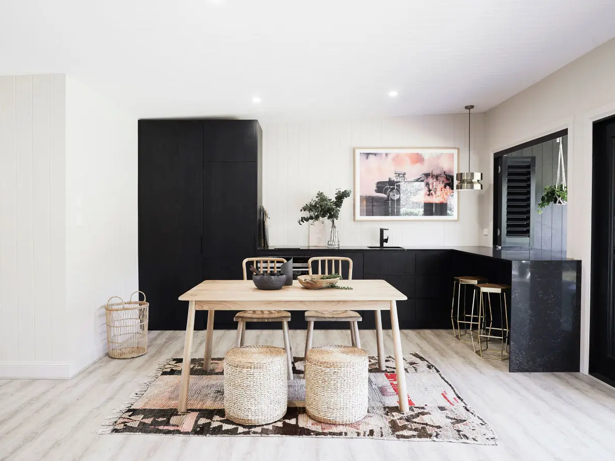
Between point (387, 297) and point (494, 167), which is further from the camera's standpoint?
point (494, 167)

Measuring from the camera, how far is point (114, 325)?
13.6 ft

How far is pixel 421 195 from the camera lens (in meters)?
5.45

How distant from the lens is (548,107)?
13.2 feet

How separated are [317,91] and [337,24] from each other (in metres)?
1.47

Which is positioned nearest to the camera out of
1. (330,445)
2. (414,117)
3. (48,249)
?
(330,445)

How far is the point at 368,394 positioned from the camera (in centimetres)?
304

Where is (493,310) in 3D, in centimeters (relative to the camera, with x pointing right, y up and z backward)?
(203, -87, -476)

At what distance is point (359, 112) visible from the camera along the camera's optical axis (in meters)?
5.13

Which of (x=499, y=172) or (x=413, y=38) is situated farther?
(x=499, y=172)

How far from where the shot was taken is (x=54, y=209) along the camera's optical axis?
3523 mm

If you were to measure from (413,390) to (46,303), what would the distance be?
291cm

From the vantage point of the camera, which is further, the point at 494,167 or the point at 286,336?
the point at 494,167

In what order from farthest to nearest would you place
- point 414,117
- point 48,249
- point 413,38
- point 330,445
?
point 414,117 > point 48,249 > point 413,38 > point 330,445

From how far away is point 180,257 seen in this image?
497 cm

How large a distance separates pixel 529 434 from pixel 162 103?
4.14 meters

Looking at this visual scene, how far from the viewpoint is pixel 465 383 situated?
3.28m

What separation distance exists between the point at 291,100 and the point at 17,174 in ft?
8.29

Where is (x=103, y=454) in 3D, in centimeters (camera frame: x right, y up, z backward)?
(-105, -116, -230)

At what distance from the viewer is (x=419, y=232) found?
5489mm

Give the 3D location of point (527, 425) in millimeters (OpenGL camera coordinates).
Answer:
(1301, -1155, -2578)

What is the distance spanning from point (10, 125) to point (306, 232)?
3.17 m

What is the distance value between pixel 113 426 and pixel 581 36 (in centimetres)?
393
